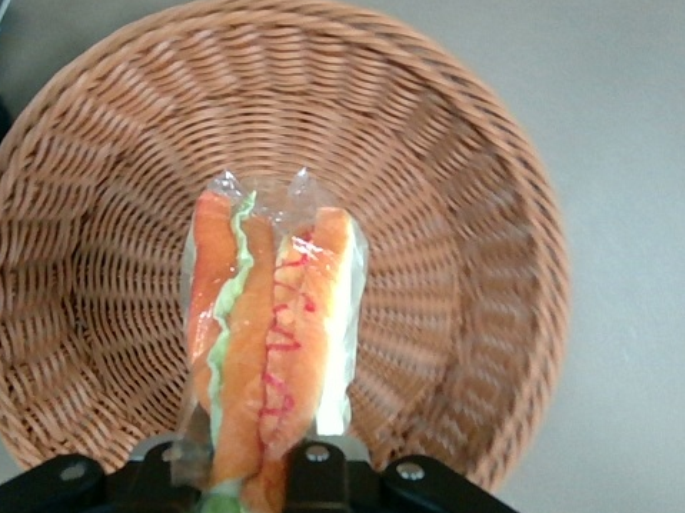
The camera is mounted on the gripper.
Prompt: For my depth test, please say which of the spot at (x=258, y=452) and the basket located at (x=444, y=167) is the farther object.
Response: The basket located at (x=444, y=167)

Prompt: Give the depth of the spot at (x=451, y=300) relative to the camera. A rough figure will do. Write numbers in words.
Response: Thirty-one centimetres

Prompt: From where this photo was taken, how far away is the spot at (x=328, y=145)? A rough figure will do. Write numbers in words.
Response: Twenty-nine centimetres

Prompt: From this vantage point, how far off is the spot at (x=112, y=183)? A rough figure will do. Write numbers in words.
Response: Twenty-nine centimetres

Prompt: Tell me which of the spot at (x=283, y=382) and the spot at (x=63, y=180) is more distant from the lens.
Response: The spot at (x=63, y=180)

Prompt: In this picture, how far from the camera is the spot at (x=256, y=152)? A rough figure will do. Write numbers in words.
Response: Twenty-nine centimetres

